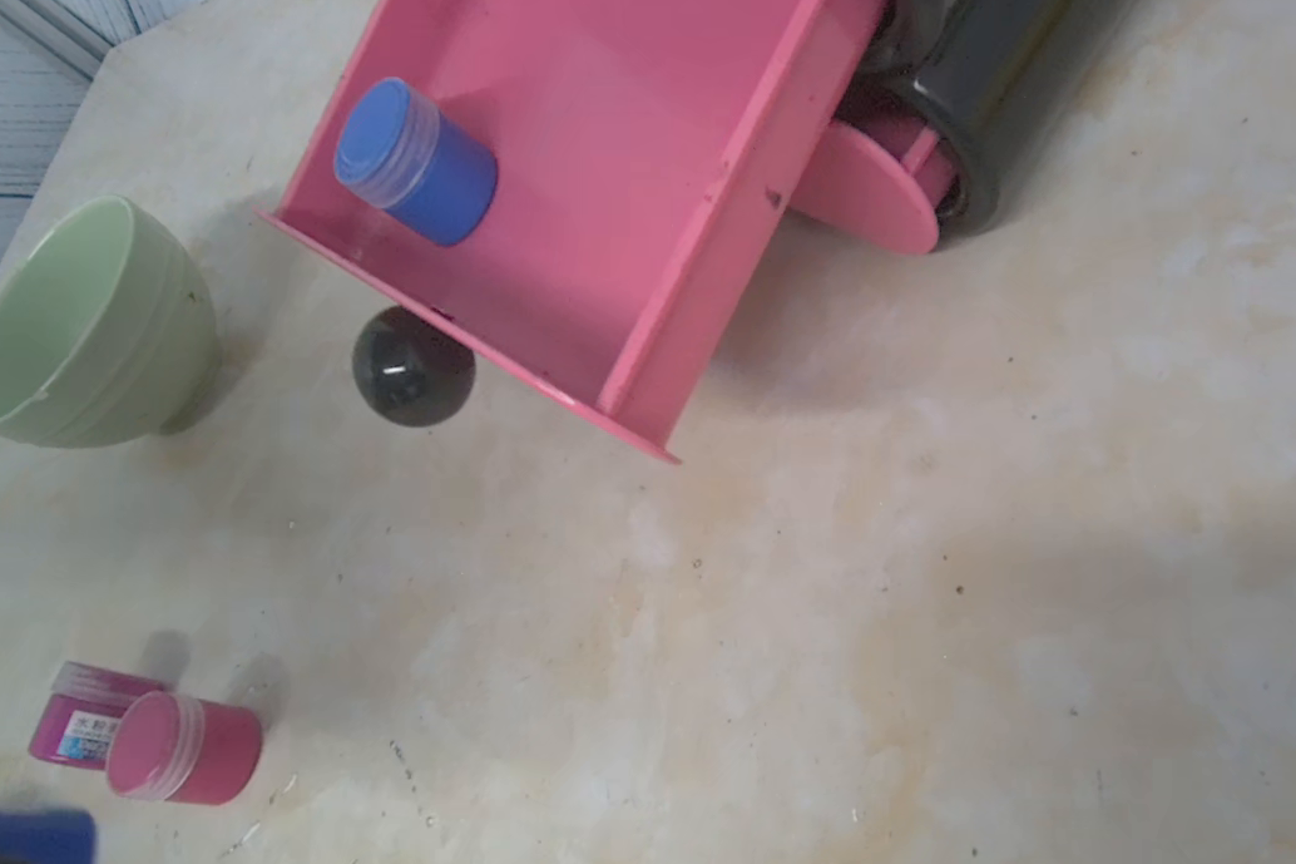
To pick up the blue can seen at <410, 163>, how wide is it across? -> Somewhere near 2.9 centimetres.
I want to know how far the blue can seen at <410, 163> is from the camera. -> Depth: 23.1 centimetres.
